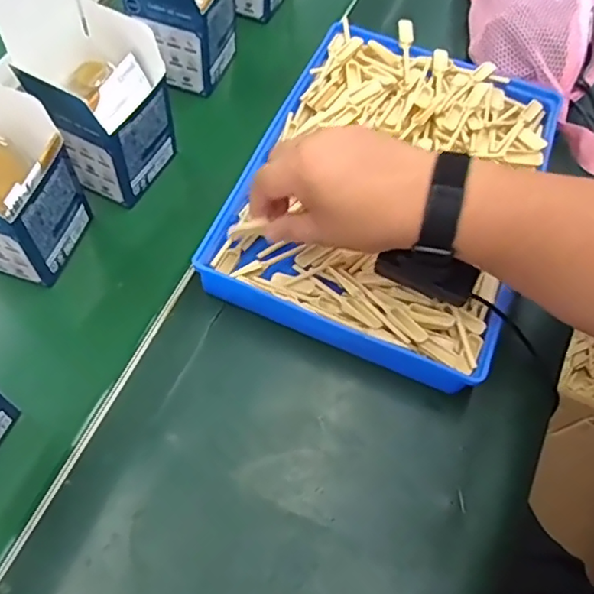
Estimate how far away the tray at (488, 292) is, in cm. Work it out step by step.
Edges: (392, 39), (292, 331)
Physical size ≈ 26.7 cm
Size in the image = √((392 − 292)² + (331 − 39)²) = 309 px
Focal length ≈ 560 px
Distance = focal length × physical size / size in the image = 560 × 26.7 / 309 = 48.4 cm
